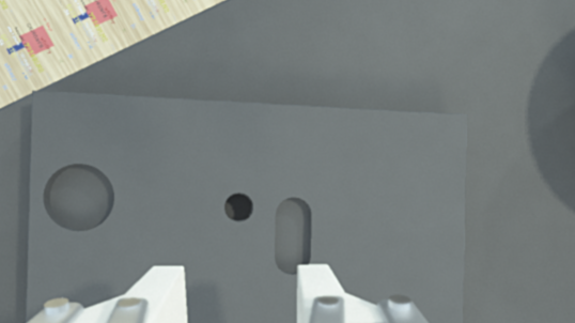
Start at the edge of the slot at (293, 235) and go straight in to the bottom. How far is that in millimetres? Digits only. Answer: 5
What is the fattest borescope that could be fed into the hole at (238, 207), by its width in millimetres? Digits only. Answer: 12
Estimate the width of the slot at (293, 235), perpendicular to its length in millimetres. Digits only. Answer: 15
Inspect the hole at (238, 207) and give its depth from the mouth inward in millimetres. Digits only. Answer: 14
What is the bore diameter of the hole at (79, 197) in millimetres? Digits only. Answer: 25
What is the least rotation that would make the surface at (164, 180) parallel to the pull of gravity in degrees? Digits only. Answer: 90
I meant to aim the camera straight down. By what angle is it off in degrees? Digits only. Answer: 10
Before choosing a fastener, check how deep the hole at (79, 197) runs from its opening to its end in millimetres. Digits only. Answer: 6
